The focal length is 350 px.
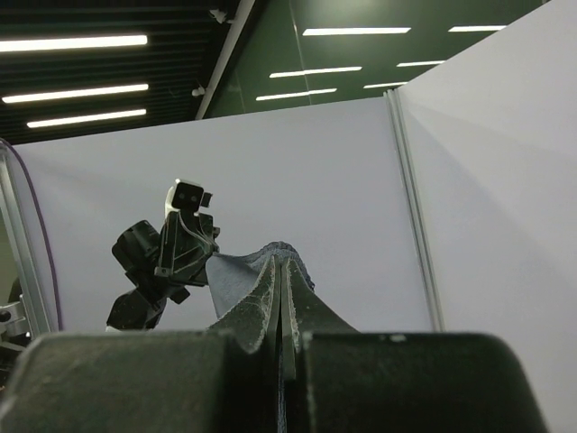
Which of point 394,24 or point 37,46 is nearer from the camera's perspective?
point 394,24

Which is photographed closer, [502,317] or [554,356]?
[554,356]

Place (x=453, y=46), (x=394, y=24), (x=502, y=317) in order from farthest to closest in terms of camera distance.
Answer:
(x=394, y=24) > (x=453, y=46) > (x=502, y=317)

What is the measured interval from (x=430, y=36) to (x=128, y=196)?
1158 mm

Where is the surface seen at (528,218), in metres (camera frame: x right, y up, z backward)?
(0.535, -0.003, -0.772)

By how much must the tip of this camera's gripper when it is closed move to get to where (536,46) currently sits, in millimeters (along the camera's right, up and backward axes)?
(491, 355, -534)

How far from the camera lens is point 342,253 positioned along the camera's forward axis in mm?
1030

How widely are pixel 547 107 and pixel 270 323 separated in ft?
2.736

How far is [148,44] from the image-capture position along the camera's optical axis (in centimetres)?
274.0

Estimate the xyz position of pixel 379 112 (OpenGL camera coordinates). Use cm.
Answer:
(28.0, 31.9, -106.8)

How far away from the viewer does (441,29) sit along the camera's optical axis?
121.5 cm

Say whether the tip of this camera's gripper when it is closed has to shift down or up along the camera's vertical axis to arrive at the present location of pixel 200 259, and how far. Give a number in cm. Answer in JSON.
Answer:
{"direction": "down", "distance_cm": 2.8}

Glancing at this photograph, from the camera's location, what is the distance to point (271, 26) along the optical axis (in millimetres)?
2342

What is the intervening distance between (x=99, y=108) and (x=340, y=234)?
3317mm

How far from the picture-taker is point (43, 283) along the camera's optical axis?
0.823m

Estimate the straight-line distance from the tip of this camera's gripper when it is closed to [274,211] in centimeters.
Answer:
82.5

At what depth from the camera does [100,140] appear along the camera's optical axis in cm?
85.8

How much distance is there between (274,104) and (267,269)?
8.545ft

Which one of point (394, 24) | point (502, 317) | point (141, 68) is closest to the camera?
point (502, 317)

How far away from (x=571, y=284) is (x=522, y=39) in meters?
0.510

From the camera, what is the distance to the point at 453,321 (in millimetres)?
1063

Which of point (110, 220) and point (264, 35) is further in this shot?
point (264, 35)

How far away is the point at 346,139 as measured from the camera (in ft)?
3.403

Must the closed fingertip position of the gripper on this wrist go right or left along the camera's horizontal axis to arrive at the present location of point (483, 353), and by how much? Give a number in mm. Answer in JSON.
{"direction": "right", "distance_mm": 21}

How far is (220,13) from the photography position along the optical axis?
253.2 cm

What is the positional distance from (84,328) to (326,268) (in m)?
0.637

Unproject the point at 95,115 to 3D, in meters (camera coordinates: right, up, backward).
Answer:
(-1.904, 1.016, -3.468)
